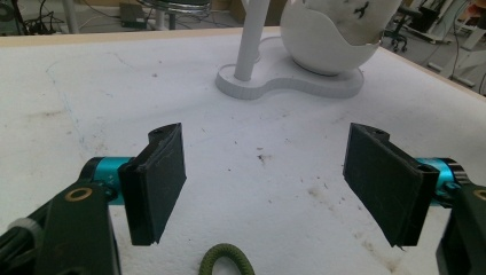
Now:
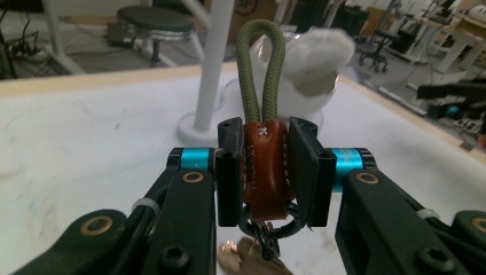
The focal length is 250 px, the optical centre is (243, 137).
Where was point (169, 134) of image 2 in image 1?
[208, 83]
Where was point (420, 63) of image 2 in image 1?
[442, 42]
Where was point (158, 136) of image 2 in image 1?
[198, 86]
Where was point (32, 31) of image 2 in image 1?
[48, 11]
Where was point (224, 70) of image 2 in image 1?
hidden
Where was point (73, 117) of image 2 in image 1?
[110, 65]
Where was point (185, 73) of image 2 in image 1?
[215, 32]
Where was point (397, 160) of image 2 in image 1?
[444, 119]
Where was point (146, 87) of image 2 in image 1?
[178, 42]
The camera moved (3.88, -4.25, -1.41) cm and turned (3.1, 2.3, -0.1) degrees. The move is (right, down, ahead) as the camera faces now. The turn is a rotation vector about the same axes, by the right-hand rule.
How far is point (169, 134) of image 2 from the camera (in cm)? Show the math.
Match in image 1: (208, 83)
Lens distortion: small
With the camera's turn undone = (208, 83) rotated by (-3.1, -2.3, 0.1) degrees = (198, 97)
Parallax in y = 97 - 134 = -37 px
Pixels from centre = 97 - 137 = -40 px
Depth = (focal length * move down - pixels from centre * move ahead) / parallax = (250 * (-4.25) - (-40) * (-1.41)) / (-37) = (-1062.5 - 56.4) / (-37) = -1118.9 / (-37) = 30.2 cm
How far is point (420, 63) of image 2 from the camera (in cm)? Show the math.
Match in image 1: (442, 42)
Lens distortion: small
With the camera's turn undone = (442, 42) rotated by (-3.1, -2.3, 0.1) degrees = (423, 60)
Parallax in x = 423 - 420 = 3 px, too small to triangulate
Depth: about 409.2 cm
